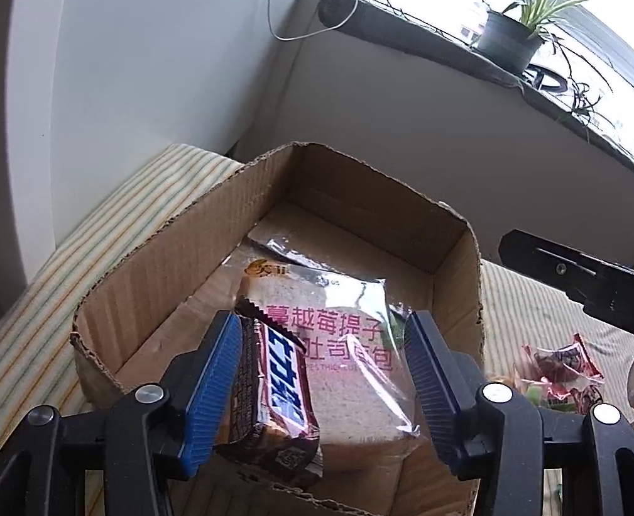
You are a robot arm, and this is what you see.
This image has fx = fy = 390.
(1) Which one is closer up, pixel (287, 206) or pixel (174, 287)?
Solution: pixel (174, 287)
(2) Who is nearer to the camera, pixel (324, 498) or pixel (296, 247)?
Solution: pixel (324, 498)
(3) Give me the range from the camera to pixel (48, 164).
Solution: 17.4 cm
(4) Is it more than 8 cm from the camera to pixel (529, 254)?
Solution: yep
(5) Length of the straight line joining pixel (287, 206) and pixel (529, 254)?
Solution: 22.4 cm
